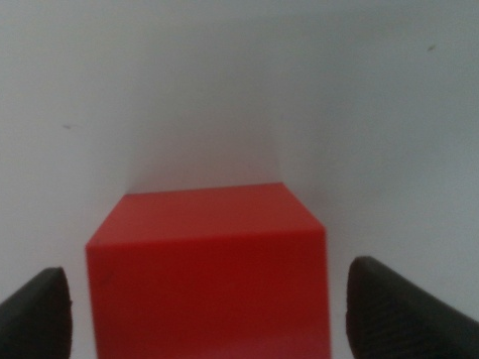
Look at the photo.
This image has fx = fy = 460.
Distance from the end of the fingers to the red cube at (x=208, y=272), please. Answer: 27mm
